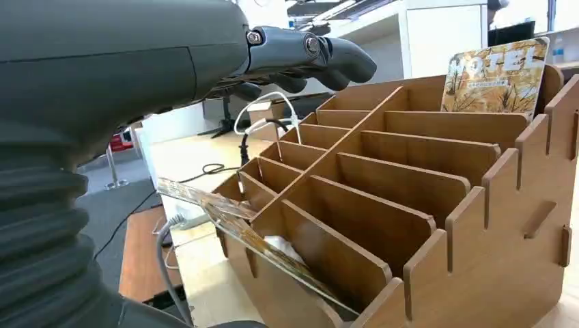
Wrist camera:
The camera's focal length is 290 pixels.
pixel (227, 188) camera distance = 0.28 m.
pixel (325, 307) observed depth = 0.11 m.
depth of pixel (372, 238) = 0.15 m.
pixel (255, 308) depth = 0.22 m.
